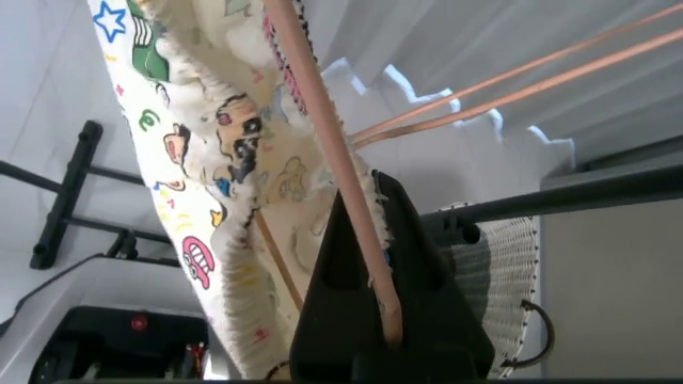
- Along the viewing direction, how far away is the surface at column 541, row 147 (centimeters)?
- Roughly 137.4 centimeters.
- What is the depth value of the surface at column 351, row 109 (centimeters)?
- 117.4 centimeters from the camera.
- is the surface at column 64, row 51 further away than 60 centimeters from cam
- yes
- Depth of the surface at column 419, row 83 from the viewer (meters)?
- Its depth is about 1.182 meters.
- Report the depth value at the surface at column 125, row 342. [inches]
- I'd estimate 27.7 inches.
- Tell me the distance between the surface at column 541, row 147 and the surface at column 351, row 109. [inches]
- Looks like 31.8 inches.
